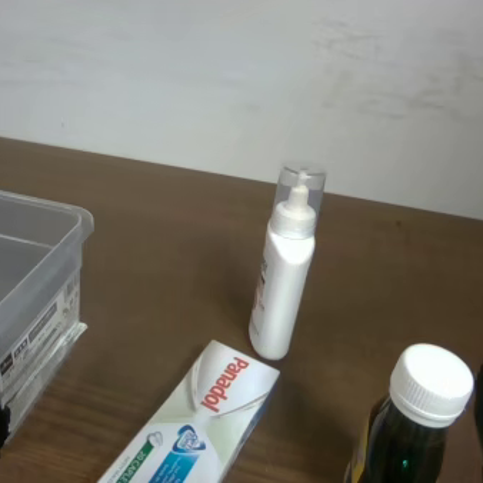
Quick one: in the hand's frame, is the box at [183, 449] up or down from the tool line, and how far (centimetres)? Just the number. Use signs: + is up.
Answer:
-13.8
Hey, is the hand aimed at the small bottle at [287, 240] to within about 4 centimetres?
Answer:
No
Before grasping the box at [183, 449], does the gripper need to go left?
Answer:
Yes
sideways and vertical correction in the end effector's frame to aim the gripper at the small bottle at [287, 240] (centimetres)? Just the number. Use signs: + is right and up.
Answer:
4.5, -6.4
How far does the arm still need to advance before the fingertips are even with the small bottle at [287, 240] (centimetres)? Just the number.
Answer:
19.8
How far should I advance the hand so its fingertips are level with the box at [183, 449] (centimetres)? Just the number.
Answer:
10.0
